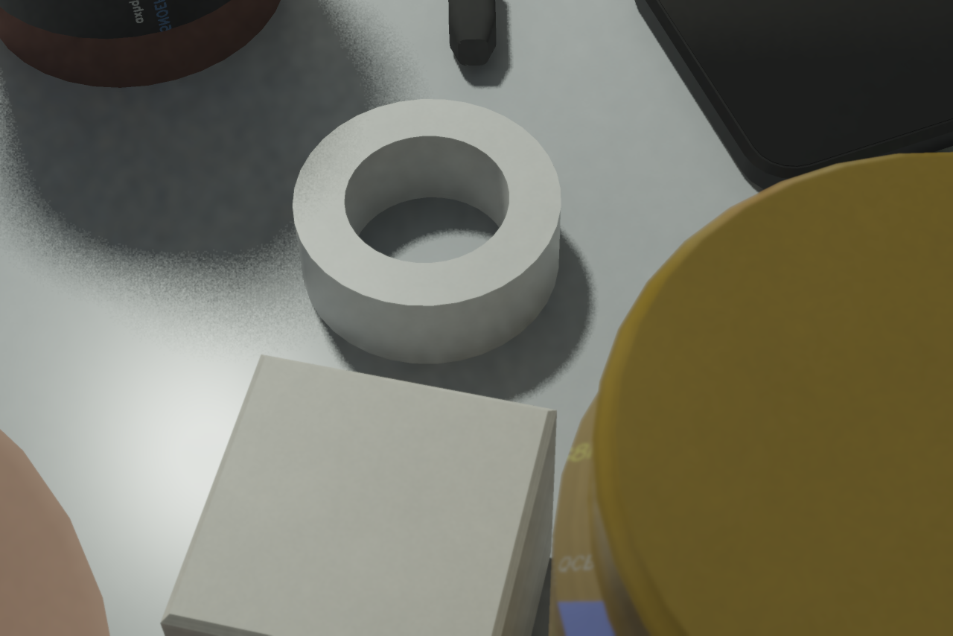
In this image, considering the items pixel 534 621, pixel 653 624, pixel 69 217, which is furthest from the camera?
pixel 69 217

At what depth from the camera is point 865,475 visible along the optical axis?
5.99 inches

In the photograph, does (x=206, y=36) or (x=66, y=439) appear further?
(x=206, y=36)

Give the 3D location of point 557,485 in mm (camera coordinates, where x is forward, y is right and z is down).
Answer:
(319, 15, 31)

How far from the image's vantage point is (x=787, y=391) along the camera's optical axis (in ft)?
0.516

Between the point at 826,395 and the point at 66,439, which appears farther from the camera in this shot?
the point at 66,439

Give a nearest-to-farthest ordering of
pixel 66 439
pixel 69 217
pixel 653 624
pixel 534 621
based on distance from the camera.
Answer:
pixel 653 624, pixel 534 621, pixel 66 439, pixel 69 217

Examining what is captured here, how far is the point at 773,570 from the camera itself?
0.481 feet

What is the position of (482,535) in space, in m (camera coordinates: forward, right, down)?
(0.258, 0.001, 0.032)

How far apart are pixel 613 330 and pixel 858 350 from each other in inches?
7.06

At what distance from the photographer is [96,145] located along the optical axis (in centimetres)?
37.0

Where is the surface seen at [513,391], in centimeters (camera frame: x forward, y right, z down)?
(33.1, 0.7, 1.4)

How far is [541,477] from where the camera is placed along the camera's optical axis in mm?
267

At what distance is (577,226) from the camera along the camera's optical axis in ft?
1.163

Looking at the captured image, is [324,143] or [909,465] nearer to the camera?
[909,465]

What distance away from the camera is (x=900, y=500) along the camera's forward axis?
0.494 feet

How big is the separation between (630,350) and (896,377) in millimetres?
24

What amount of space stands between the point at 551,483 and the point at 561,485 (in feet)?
0.364

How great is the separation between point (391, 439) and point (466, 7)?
137mm

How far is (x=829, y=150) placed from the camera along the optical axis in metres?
0.355

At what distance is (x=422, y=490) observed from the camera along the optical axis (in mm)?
262

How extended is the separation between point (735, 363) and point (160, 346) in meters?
0.199
